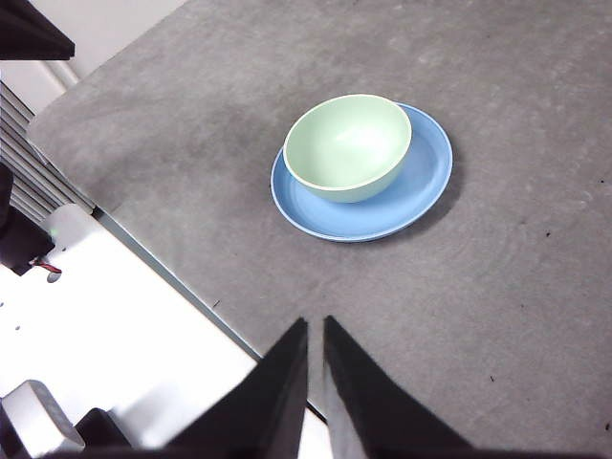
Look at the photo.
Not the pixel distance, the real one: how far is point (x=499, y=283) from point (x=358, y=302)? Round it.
13 cm or so.
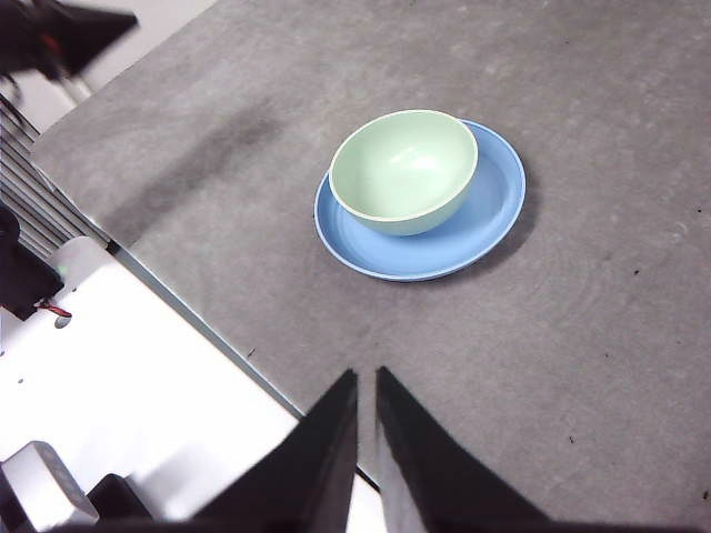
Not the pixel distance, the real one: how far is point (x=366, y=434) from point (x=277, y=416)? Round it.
8 cm or so.
